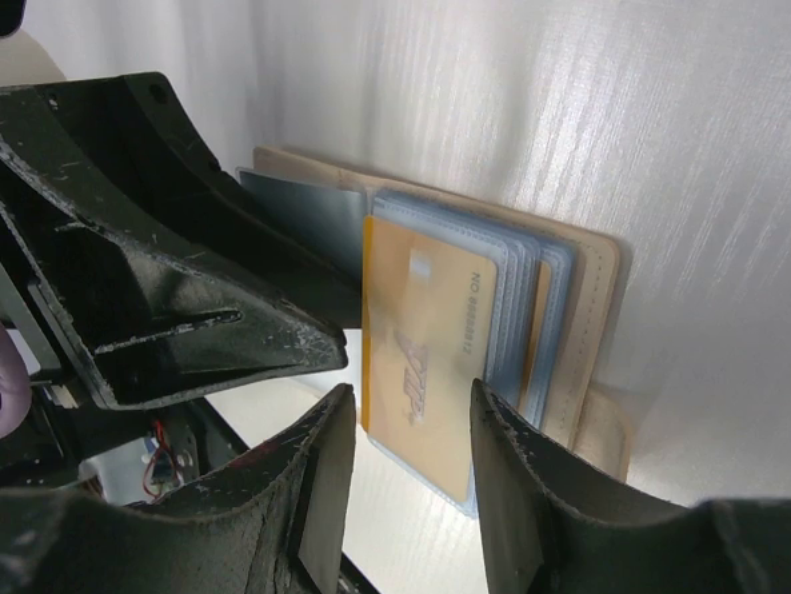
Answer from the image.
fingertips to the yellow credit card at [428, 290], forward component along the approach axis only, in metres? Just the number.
0.027
